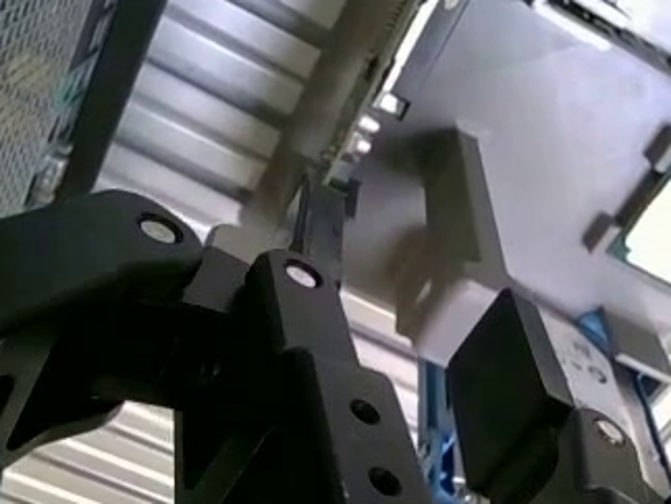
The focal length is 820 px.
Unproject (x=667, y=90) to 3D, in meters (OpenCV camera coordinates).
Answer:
(0.137, -0.067, 0.335)

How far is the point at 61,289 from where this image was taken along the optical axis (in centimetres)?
8.8

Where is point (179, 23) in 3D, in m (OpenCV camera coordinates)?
(-0.062, -0.092, 0.340)

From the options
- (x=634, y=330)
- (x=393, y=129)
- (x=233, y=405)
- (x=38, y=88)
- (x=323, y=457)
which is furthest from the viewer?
(x=634, y=330)

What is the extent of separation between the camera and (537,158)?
351 millimetres

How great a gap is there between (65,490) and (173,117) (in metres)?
0.240

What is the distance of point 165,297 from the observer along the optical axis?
10.6 centimetres

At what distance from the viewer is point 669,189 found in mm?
338

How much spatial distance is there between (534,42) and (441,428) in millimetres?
161

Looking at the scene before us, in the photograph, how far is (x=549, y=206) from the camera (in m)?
0.360

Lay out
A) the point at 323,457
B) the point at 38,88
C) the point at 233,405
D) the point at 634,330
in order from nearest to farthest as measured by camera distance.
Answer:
the point at 323,457, the point at 233,405, the point at 38,88, the point at 634,330

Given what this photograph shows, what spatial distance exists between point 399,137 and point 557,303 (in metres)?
0.111

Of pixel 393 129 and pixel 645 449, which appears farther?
pixel 393 129

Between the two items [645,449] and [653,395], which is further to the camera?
[653,395]

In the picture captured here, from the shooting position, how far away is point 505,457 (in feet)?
0.409

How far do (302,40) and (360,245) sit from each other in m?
0.093

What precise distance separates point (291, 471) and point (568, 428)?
4.8 cm

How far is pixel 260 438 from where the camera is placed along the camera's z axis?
92mm

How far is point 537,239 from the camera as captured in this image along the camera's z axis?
0.368 metres

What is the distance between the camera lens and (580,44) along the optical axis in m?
0.329

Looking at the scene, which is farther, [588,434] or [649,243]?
[649,243]

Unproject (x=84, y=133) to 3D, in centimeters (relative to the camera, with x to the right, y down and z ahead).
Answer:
(-10.1, -4.7, 34.1)

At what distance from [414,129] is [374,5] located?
53mm
